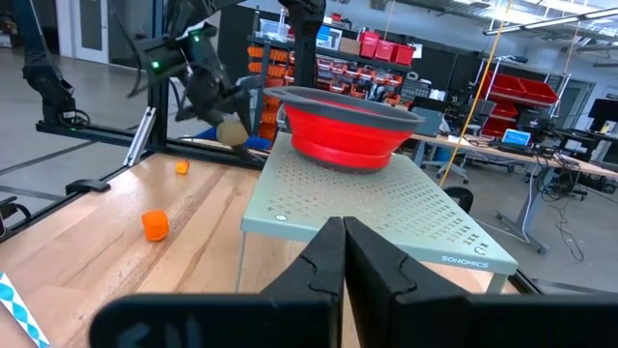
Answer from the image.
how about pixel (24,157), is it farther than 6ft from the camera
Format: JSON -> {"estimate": true}
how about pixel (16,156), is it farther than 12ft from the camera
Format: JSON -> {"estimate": false}
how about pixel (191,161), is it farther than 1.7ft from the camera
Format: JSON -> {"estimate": true}
